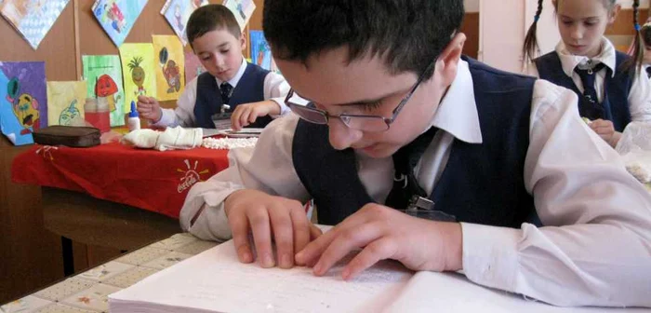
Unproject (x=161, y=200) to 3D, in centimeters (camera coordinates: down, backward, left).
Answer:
(10, -145, 39)

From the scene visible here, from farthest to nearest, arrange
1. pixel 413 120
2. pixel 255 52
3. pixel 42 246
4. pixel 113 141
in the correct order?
pixel 255 52 → pixel 42 246 → pixel 113 141 → pixel 413 120

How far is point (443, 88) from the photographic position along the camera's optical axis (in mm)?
708

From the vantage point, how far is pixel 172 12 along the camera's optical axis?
2.51 meters

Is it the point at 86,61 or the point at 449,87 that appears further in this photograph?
the point at 86,61

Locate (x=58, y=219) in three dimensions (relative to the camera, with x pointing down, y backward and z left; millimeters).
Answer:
(163, -1591, 693)

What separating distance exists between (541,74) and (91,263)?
1670mm

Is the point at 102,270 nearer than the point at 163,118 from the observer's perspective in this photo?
Yes

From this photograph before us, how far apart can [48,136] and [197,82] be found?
775 mm

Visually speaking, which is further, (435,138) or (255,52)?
(255,52)

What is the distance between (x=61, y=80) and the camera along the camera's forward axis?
2.01 metres

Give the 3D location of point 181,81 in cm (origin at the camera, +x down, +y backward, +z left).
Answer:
(-31, -257, 60)

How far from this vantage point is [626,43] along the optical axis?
12.9 ft

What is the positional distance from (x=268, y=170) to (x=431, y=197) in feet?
0.82

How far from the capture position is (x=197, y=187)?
88 centimetres

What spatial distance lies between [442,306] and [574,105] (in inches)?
12.8

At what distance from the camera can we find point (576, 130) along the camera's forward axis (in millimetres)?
673

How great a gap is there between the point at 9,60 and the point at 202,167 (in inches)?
33.2

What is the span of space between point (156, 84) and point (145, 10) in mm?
283

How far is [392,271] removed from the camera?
0.59 metres

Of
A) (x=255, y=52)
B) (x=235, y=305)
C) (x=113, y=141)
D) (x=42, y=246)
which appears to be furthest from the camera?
(x=255, y=52)

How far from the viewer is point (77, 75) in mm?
2070

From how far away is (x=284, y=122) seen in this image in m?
0.90
